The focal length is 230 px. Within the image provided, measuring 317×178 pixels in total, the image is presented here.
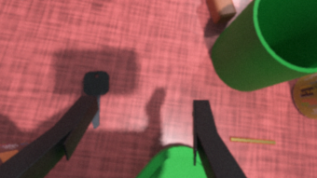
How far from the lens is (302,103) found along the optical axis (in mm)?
252

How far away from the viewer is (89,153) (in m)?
0.24

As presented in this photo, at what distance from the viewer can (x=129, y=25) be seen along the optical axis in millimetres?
264

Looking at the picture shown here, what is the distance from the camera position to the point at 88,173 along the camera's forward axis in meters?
0.24

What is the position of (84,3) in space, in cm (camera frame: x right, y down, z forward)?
(-8.3, -9.8, 26.4)

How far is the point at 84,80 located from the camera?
0.25 m

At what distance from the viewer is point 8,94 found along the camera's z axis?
0.800 feet

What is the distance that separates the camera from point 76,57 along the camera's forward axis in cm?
25.4

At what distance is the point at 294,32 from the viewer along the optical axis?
8.78 inches

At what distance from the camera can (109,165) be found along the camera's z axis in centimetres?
24.3
